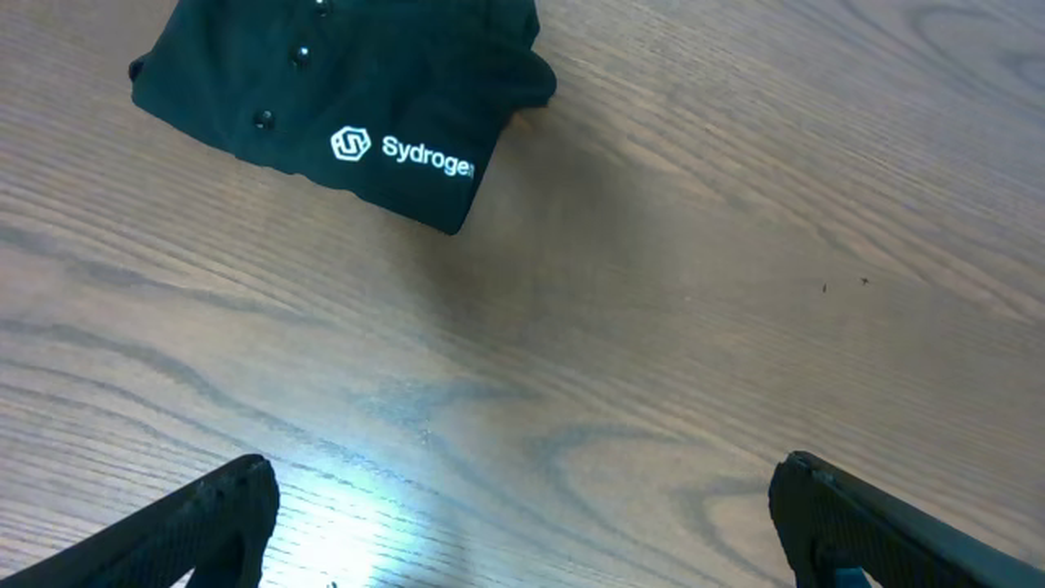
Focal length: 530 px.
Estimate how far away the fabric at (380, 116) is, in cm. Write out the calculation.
Physical span ~ 22.0 cm
Edges: (157, 116), (508, 116)
Apparent span = 508 - 157 = 351 px
Distance = focal length * physical span / apparent span = 530 * 22.0 / 351 = 33.2 cm
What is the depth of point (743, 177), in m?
0.414
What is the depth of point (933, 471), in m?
0.398
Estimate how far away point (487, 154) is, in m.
0.362
